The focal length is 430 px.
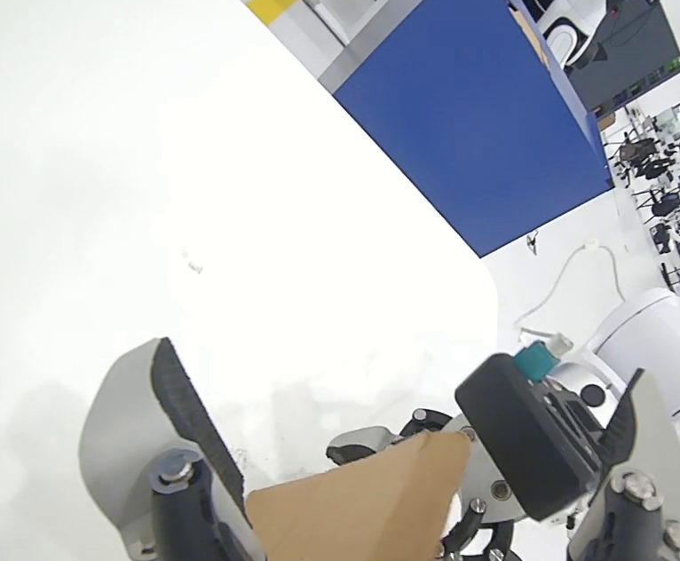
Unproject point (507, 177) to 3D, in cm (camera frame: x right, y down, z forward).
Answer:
(41.5, -26.1, 106.3)

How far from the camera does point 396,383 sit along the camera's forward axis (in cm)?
39.2

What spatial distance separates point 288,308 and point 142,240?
10.9cm

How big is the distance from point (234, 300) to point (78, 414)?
4.83 inches

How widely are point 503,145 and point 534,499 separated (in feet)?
3.30

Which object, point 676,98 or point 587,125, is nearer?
point 587,125

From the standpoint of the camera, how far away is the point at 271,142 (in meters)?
0.42

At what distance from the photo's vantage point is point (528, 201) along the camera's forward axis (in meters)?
1.09

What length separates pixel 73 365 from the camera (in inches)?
9.36

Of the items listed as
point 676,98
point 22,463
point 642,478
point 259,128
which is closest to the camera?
point 642,478

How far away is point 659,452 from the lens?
0.259ft

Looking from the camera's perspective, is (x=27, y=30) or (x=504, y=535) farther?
(x=27, y=30)

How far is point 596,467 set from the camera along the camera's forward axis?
0.13 m

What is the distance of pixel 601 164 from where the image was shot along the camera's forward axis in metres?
0.97

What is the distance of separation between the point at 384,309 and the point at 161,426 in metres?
0.35

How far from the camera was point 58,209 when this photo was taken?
27.2 centimetres

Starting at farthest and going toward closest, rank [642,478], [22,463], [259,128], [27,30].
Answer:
[259,128], [27,30], [22,463], [642,478]

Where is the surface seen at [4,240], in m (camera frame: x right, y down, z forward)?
(-0.173, -0.020, 0.246)

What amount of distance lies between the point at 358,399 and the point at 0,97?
29.9cm

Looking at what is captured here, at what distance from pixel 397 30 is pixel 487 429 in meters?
0.97

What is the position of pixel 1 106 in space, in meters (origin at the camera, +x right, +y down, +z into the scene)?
(-0.192, -0.098, 0.278)

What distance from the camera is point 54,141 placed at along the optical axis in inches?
11.40

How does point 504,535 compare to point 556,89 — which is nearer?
point 504,535
